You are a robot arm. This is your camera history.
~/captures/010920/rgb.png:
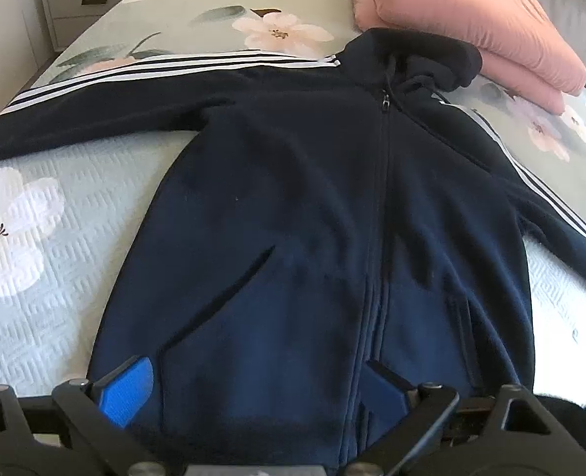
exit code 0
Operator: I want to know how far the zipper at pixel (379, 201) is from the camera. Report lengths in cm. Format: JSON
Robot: {"value_cm": 46.1}
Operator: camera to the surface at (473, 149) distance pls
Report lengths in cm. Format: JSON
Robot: {"value_cm": 56.7}
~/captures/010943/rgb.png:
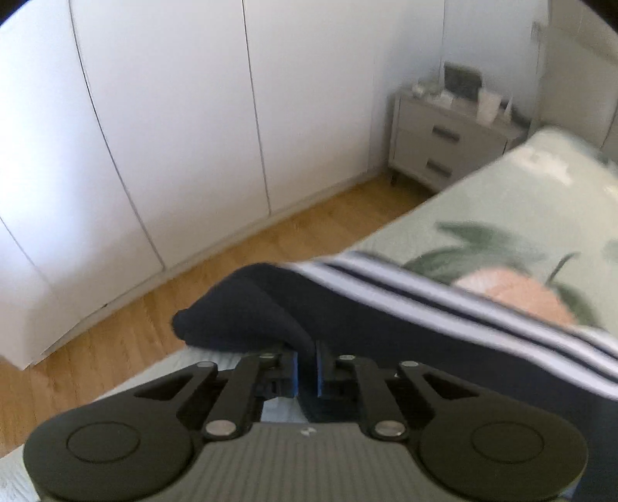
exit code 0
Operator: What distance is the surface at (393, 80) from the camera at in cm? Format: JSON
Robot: {"value_cm": 92.8}
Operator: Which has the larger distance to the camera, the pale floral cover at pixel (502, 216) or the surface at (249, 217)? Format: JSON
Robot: {"value": "surface at (249, 217)"}
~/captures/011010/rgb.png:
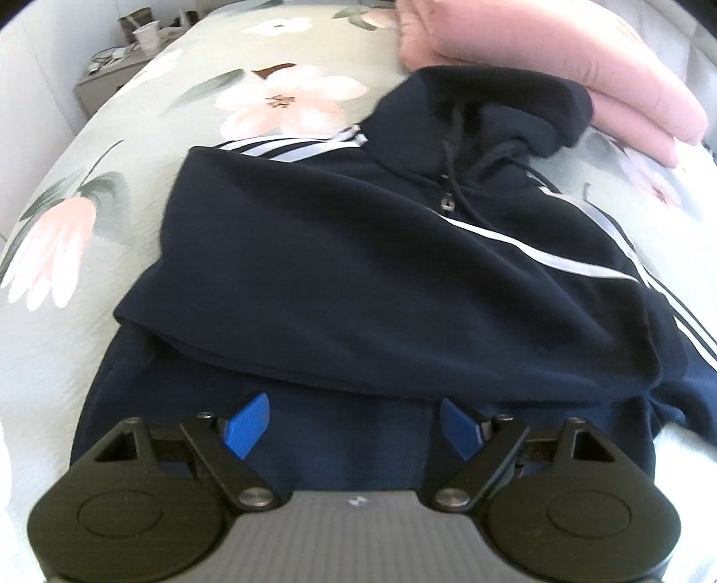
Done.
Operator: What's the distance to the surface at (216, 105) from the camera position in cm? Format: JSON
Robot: {"value_cm": 36.5}
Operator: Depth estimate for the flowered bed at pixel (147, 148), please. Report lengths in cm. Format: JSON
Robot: {"value_cm": 32.7}
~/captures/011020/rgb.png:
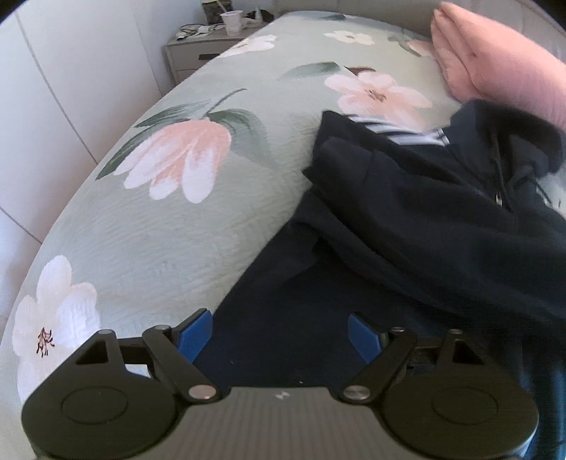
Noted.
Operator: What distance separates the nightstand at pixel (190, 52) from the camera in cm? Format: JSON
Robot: {"value_cm": 92.1}
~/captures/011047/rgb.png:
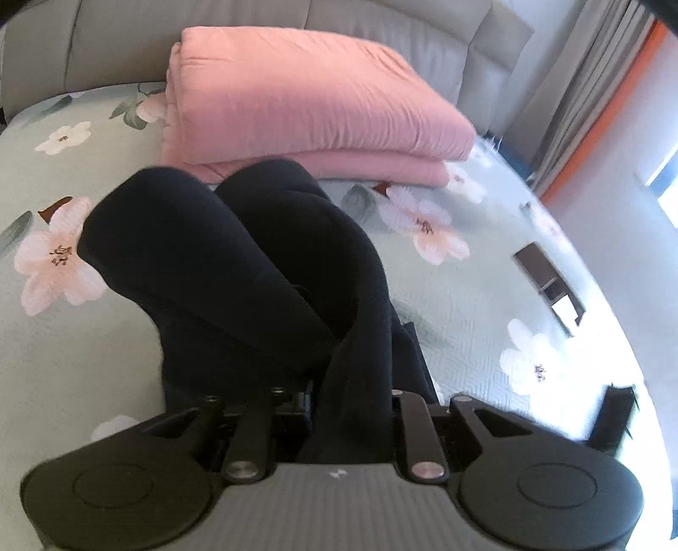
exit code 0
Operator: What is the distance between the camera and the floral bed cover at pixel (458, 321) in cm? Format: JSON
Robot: {"value_cm": 49.6}
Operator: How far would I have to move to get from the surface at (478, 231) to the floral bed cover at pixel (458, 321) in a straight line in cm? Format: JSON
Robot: {"value_cm": 30.8}
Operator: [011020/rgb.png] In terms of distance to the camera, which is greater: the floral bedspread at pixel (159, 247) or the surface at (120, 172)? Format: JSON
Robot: {"value": "surface at (120, 172)"}
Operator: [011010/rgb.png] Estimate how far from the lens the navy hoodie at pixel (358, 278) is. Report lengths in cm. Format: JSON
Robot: {"value_cm": 24.7}
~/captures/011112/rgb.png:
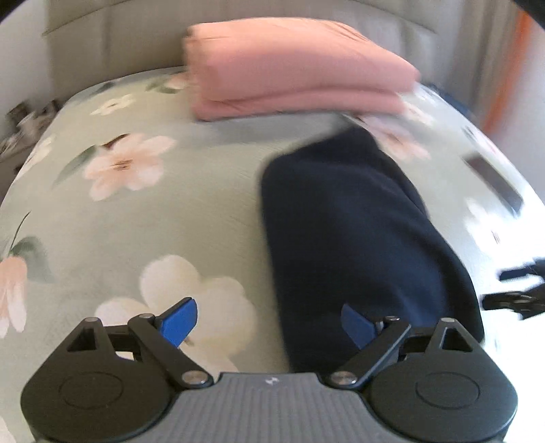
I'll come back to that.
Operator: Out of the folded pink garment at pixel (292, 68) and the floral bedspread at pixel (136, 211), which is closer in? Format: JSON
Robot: {"value": "floral bedspread"}
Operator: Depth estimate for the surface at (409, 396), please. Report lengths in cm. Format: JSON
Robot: {"value_cm": 4.9}
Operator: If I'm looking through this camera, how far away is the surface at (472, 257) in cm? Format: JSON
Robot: {"value_cm": 36.5}
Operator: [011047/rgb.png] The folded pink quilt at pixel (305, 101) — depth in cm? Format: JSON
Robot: {"value_cm": 42.5}
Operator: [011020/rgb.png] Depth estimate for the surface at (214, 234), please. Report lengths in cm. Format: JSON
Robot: {"value_cm": 26.7}
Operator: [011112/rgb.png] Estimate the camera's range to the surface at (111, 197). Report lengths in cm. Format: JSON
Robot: {"value_cm": 37.5}
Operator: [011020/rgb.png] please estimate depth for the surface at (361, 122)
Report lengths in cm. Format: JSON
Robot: {"value_cm": 32.9}
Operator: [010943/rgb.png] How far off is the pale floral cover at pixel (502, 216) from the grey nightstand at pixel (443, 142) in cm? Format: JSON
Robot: {"value_cm": 79.1}
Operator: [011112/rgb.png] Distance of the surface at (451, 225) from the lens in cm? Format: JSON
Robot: {"value_cm": 40.7}
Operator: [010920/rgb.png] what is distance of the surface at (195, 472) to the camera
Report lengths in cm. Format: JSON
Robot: {"value_cm": 5.5}
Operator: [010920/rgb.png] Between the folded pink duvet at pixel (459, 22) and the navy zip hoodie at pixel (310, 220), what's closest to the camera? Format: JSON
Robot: {"value": "navy zip hoodie"}
